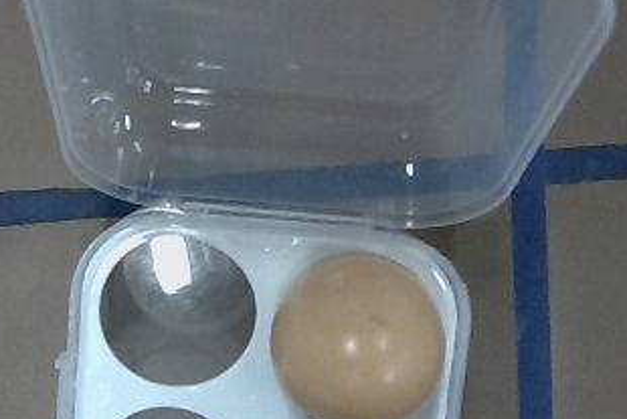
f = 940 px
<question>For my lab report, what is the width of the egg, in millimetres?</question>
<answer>42</answer>
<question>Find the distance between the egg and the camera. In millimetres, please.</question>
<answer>217</answer>
